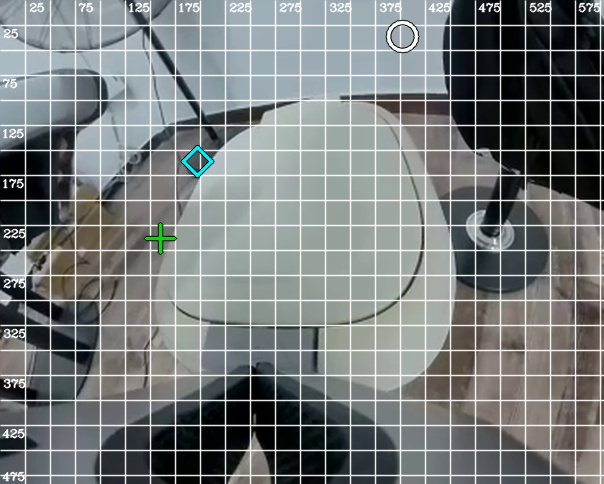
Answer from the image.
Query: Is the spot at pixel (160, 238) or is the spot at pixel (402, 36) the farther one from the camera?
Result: In this photo, of the spot at pixel (160, 238) and the spot at pixel (402, 36), the more distant one is the spot at pixel (160, 238).
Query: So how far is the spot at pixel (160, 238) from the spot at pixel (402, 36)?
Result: The Euclidean distance from the spot at pixel (160, 238) to the spot at pixel (402, 36) measures 47.4 in.
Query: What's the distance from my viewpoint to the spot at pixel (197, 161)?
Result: From where the picture was taken, the spot at pixel (197, 161) is about 47.0 in away.
